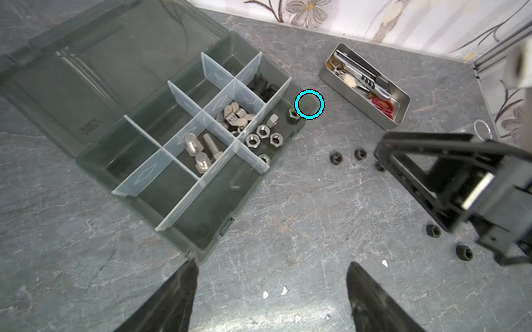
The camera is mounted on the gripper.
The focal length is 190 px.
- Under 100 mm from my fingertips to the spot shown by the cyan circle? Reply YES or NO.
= NO.
